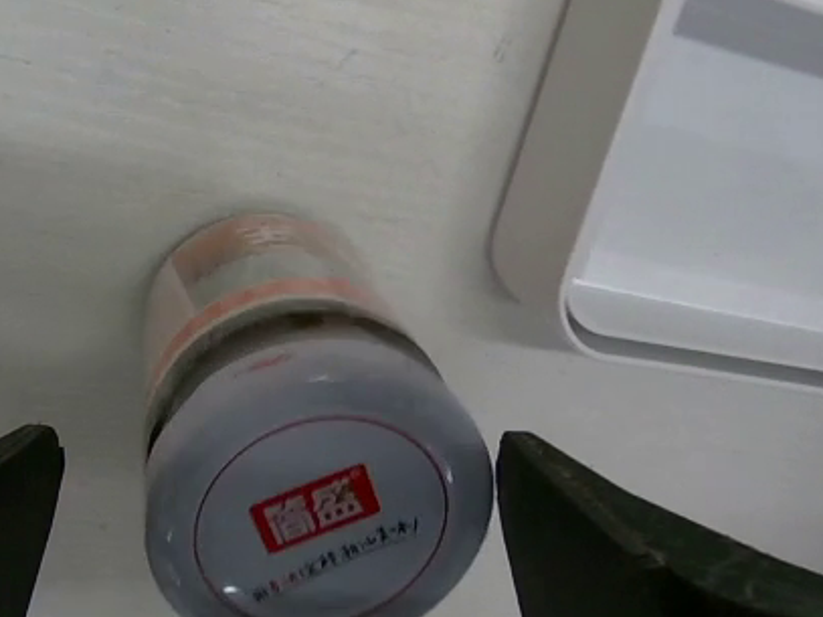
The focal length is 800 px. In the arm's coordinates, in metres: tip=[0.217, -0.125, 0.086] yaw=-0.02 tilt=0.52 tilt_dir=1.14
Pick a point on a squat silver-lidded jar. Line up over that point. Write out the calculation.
Squat silver-lidded jar: pixel (318, 492)
Where the gripper would land: (273, 446)
Offset right in the image ≈ 0.003 m
Offset up in the image ≈ 0.006 m (measured in the arm's xy plane; from this camera angle, the point appears below the landing spot)
Image right, in the arm's axes = (cos(yaw), sin(yaw)) = (cos(-0.02), sin(-0.02)) = (1.000, -0.020)
Image up, in the arm's axes = (-sin(yaw), cos(yaw)) = (0.020, 1.000)
Move = offset right · image right + offset up · image up = 0.003 · (1.000, -0.020) + 0.006 · (0.020, 1.000) = (0.003, 0.006) m
New position = tip + move = (0.217, -0.125) + (0.003, 0.006) = (0.220, -0.119) m
Length of the move = √(0.003² + 0.006²) = 0.007 m
Lined up already (within 0.02 m)? 0.007 < 0.02, so yes
